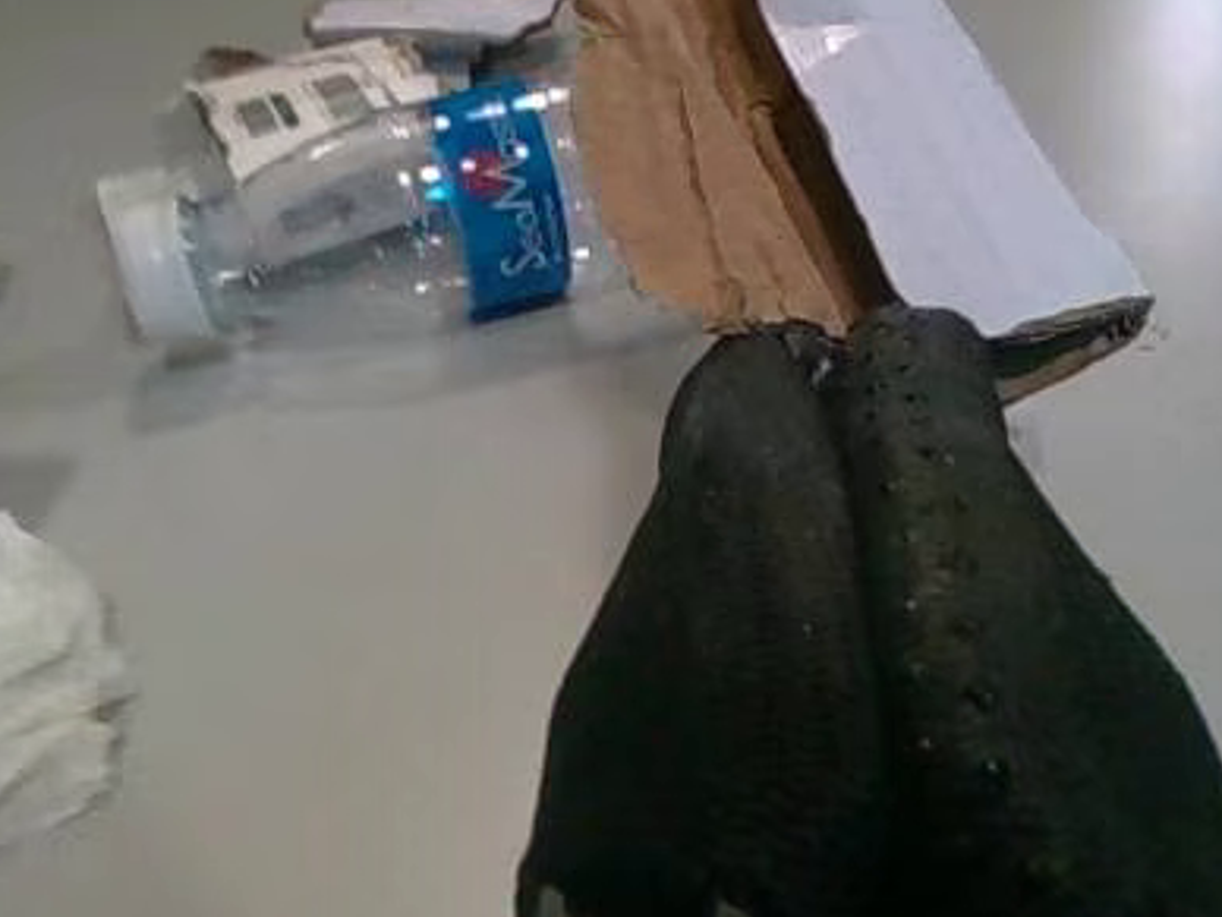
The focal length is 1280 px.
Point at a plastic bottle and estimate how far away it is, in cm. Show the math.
Pixel: (420, 219)
Edges: (344, 129), (373, 334)
Apparent span = √((373 - 344)² + (334 - 129)²) = 207 px
Real span ≈ 4.7 cm
Depth = focal length × real span / apparent span = 1280 × 4.7 / 207 = 29.1 cm
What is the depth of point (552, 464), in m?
0.236
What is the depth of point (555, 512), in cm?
22.3
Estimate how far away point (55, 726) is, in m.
0.181
